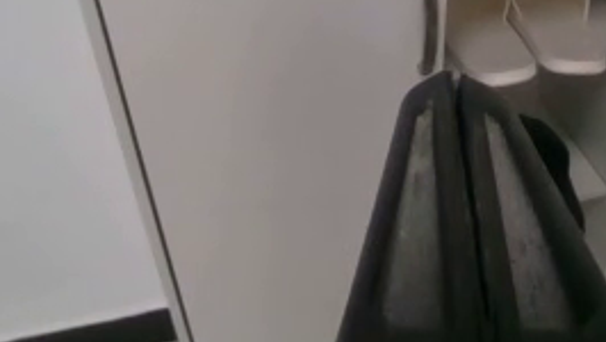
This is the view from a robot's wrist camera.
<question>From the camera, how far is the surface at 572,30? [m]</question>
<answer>0.755 meters</answer>
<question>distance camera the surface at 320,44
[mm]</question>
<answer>591 millimeters</answer>
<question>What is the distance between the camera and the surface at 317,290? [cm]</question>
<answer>78.9 centimeters</answer>
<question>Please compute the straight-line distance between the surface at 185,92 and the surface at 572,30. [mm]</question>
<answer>416 millimeters</answer>
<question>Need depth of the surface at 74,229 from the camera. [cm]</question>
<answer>107.1 centimeters</answer>
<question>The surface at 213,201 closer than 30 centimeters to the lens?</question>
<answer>No</answer>
